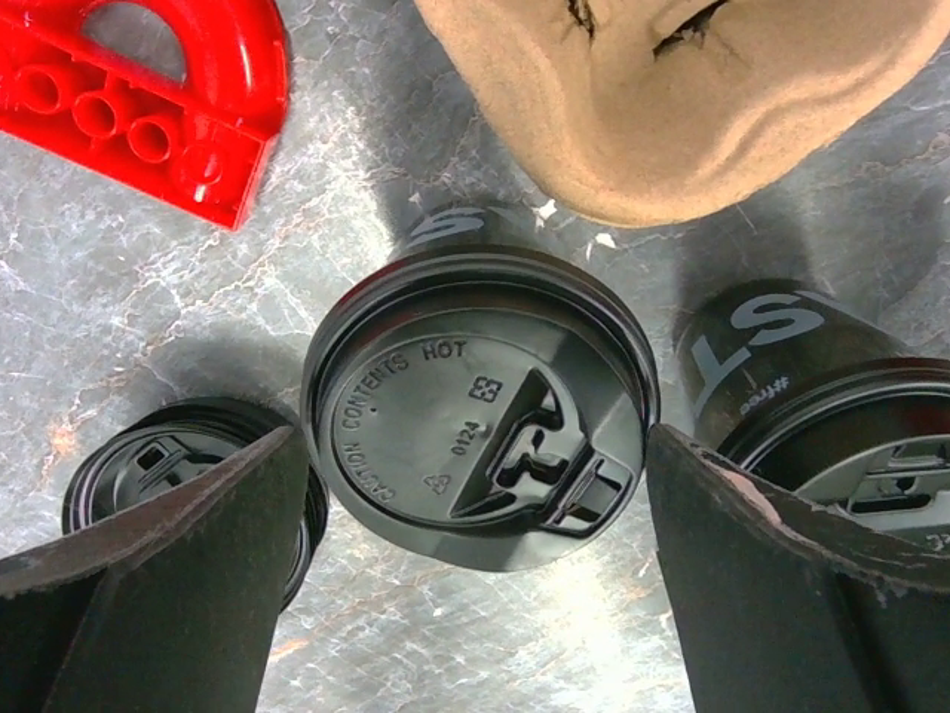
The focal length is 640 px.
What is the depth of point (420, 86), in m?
0.206
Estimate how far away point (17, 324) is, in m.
0.251
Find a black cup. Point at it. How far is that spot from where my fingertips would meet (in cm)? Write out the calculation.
Where the fingertips would meet: pixel (473, 439), depth ~ 14.9 cm
Black cup: pixel (483, 386), depth ~ 14.4 cm
Forward = object depth - fingertip depth = 14.4 - 14.9 = -0.5 cm
Right of the fingertips ~ 0.2 cm
Down from the fingertips ~ -1.2 cm
Straight-line distance = sqrt(forward**2 + right**2 + down**2) = sqrt((-0.5)**2 + 0.2**2 + (-1.2)**2) = 1.3 cm
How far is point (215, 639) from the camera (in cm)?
9.7
